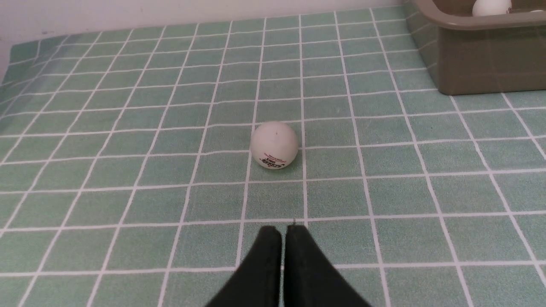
How far apart are the ball located at column 274, row 139 and the box located at column 482, row 52 in real space, point to point? Measure in cm.
=> 20.5 centimeters.
Is the width of the ball located at column 274, row 139 above 1.7 centimeters?
=> Yes.
Checking: how far is the box located at column 482, row 52 from my camera right now? Measure in cm.
=> 34.5 centimeters.
